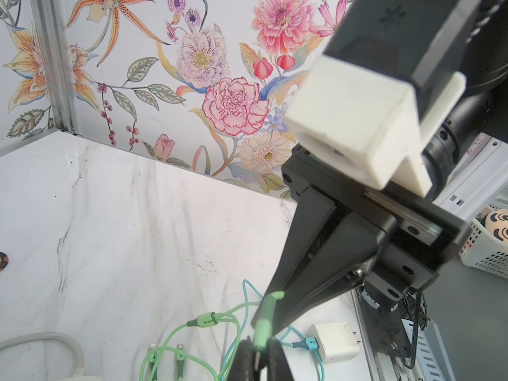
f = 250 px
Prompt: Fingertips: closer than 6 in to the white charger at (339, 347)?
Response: No

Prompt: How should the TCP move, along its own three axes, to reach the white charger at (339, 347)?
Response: Right 4.3 in; down 8.8 in; forward 6.7 in

